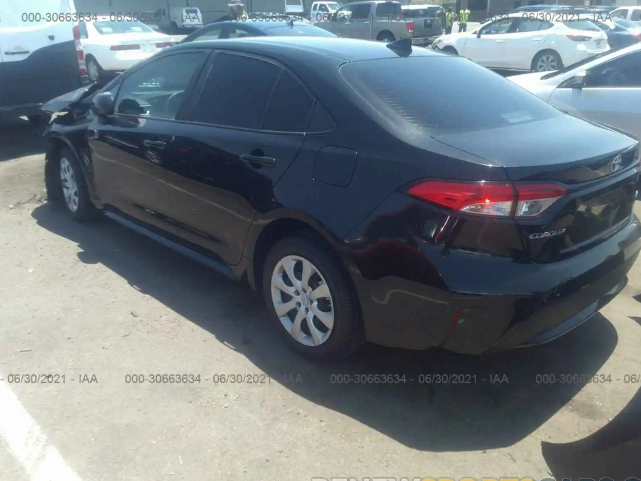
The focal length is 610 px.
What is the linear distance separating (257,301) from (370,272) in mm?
1485

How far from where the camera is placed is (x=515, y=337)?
2.83 m

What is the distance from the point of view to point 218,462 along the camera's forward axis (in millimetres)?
2792

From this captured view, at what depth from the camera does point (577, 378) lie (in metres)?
3.36

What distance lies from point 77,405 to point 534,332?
7.63ft

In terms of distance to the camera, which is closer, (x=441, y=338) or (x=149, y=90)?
(x=441, y=338)

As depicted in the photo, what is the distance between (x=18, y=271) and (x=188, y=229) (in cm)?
162

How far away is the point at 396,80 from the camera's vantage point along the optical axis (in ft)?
11.2

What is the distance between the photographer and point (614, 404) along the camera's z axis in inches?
123

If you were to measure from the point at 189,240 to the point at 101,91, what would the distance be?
177cm

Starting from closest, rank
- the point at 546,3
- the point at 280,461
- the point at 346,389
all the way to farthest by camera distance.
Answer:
the point at 280,461 < the point at 346,389 < the point at 546,3

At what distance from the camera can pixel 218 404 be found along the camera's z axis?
3192 mm

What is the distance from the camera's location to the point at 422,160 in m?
2.82

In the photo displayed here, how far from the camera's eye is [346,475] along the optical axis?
2.72 meters

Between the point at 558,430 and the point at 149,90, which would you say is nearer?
the point at 558,430

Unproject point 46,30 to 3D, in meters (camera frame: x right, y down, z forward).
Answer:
(-3.66, -2.80, 8.15)

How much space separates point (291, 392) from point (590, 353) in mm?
1758

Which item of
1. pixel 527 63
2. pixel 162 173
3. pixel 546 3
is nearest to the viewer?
pixel 162 173

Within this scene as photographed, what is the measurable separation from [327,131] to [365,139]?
264 mm

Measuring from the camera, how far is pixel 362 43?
159 inches

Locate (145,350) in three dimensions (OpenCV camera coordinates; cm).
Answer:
(-105, 66, 368)

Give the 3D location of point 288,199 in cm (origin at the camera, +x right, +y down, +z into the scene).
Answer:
(-17, -22, 329)

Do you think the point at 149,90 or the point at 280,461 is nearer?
the point at 280,461
